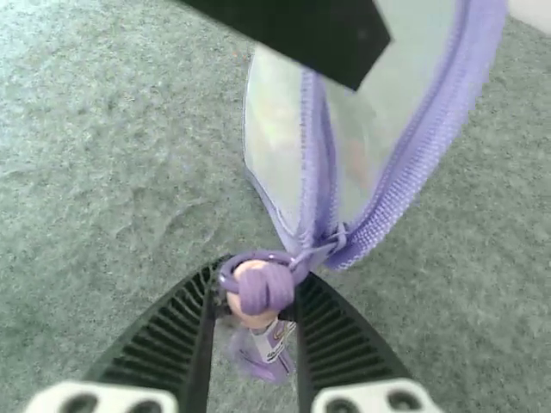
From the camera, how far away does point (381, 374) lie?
8.3 cm

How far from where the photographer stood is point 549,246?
0.286 meters

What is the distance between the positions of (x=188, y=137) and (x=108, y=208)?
0.081m

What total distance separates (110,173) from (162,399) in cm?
24.5

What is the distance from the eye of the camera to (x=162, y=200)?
284mm

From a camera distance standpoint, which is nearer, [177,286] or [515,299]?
[177,286]

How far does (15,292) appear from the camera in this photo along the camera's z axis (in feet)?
0.826

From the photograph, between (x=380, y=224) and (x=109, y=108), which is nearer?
(x=380, y=224)

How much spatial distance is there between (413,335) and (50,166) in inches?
11.09

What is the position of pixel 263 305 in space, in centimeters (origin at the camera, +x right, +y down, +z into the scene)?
(-0.2, 2.9, 11.0)

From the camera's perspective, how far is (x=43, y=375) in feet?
0.764

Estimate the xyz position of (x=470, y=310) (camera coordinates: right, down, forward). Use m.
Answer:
(0.134, 0.072, 0.263)

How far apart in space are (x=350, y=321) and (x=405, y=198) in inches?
2.18

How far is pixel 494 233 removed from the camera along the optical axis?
0.288 m

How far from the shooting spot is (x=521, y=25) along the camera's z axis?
1.249ft

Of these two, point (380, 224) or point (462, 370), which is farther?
point (462, 370)

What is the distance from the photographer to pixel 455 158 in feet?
1.032
